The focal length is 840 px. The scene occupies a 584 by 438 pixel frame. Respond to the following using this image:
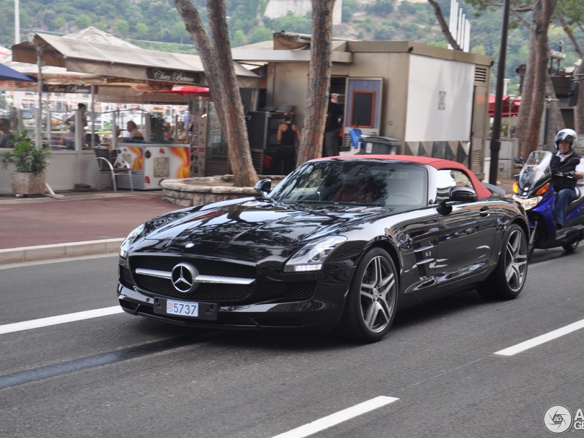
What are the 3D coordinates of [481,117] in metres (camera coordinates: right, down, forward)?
(6.02, -3.23, 26.71)

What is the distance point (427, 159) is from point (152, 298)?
316 cm

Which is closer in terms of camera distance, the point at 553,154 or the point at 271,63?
the point at 553,154

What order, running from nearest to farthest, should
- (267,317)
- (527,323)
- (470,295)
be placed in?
(267,317) → (527,323) → (470,295)

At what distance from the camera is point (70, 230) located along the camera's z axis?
516 inches

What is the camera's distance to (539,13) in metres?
27.0

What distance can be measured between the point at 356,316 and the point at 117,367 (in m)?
1.79

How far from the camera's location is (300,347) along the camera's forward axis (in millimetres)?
6414

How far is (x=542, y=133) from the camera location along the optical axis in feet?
128

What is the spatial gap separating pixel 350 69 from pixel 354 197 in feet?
49.1

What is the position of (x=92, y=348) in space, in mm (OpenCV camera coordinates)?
(-1501, 972, 6327)

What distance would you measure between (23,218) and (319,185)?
26.4 ft

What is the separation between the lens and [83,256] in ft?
37.6

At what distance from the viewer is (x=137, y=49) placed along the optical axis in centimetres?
2052

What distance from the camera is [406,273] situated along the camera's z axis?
22.6 feet

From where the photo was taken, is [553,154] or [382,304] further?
[553,154]

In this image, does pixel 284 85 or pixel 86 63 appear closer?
pixel 86 63

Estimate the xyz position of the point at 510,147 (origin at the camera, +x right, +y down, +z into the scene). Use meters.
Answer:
(7.81, -2.56, 30.15)

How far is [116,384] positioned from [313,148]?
12807 mm

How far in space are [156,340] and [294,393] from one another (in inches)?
67.4

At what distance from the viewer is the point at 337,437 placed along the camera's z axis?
447 cm

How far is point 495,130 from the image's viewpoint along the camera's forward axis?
1972cm

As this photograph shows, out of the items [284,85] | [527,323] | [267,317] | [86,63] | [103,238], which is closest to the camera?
[267,317]
